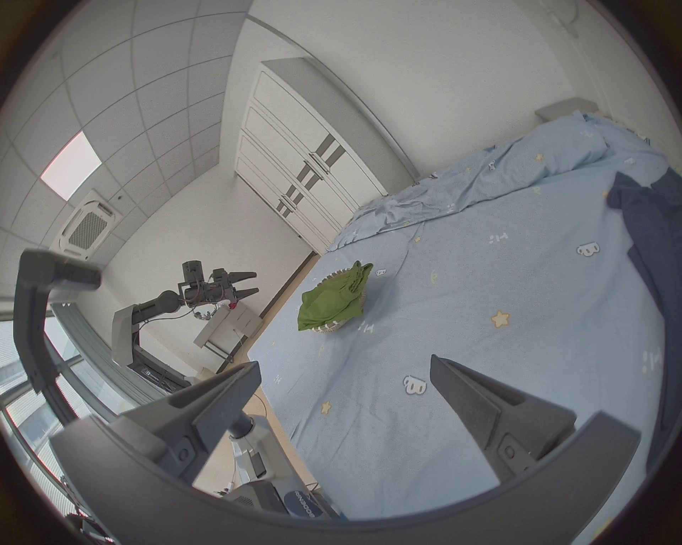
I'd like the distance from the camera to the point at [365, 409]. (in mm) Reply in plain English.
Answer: The distance from the camera to the point at [365, 409] is 330 millimeters.
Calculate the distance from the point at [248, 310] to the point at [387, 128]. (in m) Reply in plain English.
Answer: From the point at [248, 310] to the point at [387, 128] it is 3.34 meters.
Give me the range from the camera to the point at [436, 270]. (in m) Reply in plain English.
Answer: The estimated depth of the point at [436, 270] from the camera is 0.48 meters.
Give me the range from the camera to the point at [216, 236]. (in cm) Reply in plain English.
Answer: The distance from the camera to the point at [216, 236] is 306 centimeters.
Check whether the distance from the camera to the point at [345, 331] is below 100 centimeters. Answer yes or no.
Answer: yes
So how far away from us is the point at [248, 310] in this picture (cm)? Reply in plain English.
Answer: The distance between the lens and the point at [248, 310] is 309 centimeters.
